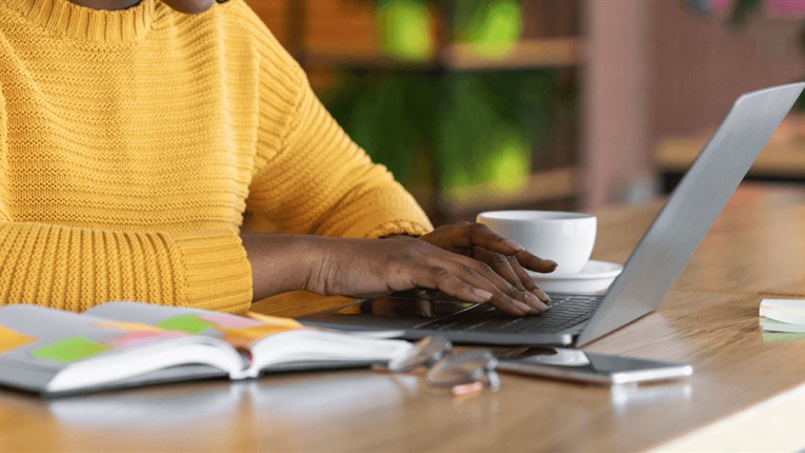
The camera sees point 143,97 at a depth of 1.68 m.
The camera sees the smartphone at a depth of 1.14 m.
The camera sees the white coffee cup at a depth of 1.47 m.
